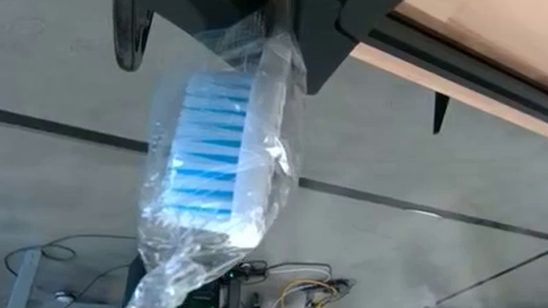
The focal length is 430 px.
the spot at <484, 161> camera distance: 1.9 m.
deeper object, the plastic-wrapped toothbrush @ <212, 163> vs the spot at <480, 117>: The spot at <480, 117>.
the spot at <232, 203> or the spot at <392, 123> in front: The spot at <232, 203>.
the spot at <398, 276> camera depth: 3.1 m.
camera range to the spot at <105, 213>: 2.2 m.
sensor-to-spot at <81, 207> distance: 2.2 m.
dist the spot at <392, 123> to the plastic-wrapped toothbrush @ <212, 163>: 1.7 m.
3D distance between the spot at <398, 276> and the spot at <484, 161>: 1.5 m.
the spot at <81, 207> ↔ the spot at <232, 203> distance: 2.3 m.
